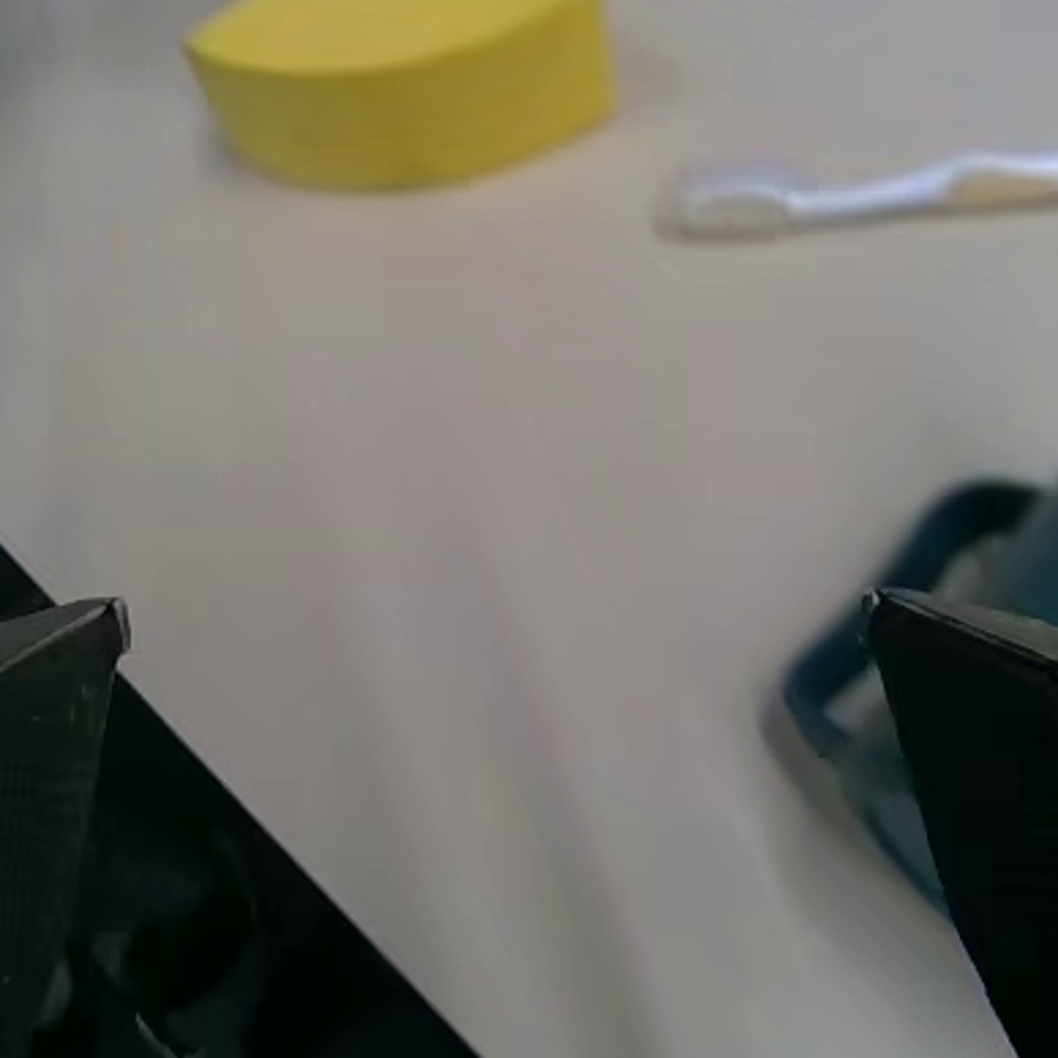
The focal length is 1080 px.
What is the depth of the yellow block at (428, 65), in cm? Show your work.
Actual span ≈ 12.8 cm
Edges: (210, 104), (602, 35)
Apparent span = √((602 - 210)² + (104 - 35)²) = 398 px
Distance = focal length · actual span / apparent span = 1080 · 12.8 / 398 = 34.7 cm
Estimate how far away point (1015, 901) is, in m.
0.077
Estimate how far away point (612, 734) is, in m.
0.238
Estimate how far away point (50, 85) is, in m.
0.441
